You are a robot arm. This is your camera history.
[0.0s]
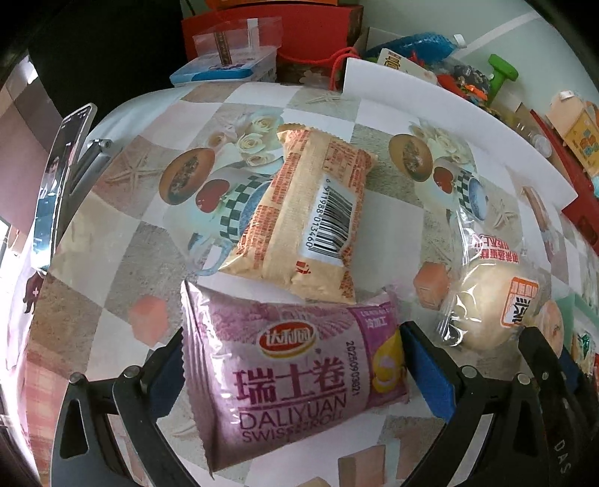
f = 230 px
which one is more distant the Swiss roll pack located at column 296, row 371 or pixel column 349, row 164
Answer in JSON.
{"value": "pixel column 349, row 164"}
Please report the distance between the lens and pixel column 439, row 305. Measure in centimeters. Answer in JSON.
{"value_cm": 11.7}
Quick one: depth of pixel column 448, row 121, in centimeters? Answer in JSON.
{"value_cm": 18.4}
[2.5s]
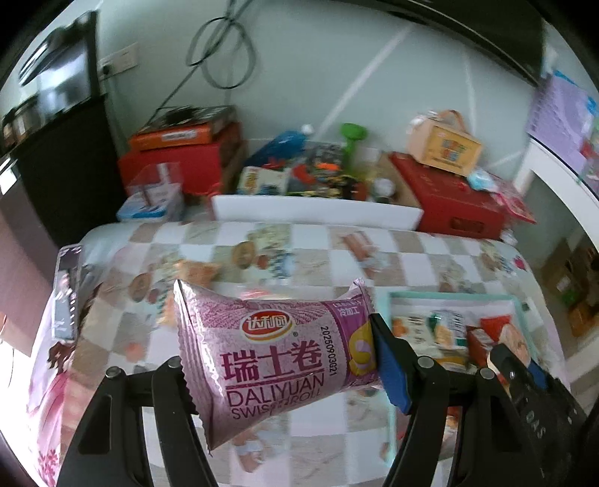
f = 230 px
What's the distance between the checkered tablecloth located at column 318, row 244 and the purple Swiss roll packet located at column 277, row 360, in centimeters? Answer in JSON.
{"value_cm": 30.1}
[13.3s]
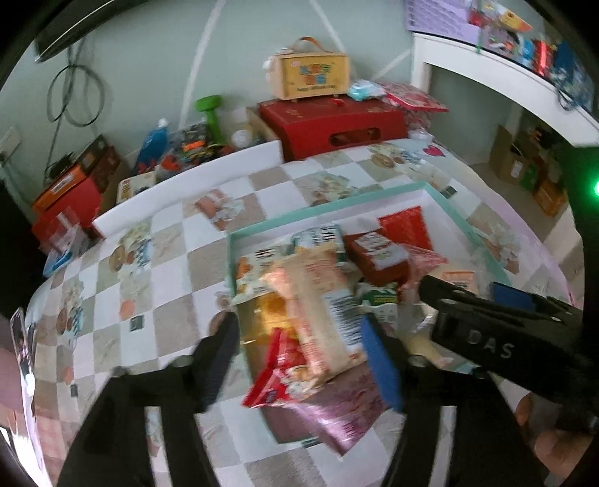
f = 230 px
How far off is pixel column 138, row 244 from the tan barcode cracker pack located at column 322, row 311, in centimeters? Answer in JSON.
{"value_cm": 32.0}
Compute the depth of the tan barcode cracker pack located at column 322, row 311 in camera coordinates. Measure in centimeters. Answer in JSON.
{"value_cm": 13.5}
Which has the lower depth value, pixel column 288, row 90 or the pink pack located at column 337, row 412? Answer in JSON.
{"value": "pink pack located at column 337, row 412"}
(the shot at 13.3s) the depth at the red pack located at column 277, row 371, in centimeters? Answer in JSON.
{"value_cm": 15.9}
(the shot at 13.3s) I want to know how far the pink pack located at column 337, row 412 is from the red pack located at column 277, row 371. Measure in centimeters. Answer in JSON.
{"value_cm": 6.1}
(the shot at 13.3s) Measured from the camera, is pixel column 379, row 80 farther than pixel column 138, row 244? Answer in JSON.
{"value": true}
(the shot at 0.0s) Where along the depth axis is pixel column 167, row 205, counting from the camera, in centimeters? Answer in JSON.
{"value_cm": 13.6}
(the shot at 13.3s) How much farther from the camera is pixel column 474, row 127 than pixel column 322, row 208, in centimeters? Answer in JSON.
{"value_cm": 61.3}
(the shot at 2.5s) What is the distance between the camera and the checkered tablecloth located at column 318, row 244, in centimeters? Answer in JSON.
{"value_cm": 36.6}
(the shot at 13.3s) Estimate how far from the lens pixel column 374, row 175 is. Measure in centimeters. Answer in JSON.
{"value_cm": 35.1}
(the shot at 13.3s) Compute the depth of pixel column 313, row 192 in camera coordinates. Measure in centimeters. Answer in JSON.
{"value_cm": 33.4}
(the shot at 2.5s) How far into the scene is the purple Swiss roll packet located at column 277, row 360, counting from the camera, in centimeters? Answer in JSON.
{"value_cm": 7.3}
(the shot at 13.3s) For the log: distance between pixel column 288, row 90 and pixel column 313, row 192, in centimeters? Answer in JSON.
{"value_cm": 36.6}
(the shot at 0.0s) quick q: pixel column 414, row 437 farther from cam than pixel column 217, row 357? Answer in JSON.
{"value": true}
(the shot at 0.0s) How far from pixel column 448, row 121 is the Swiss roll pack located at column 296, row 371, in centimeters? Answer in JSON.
{"value_cm": 28.0}
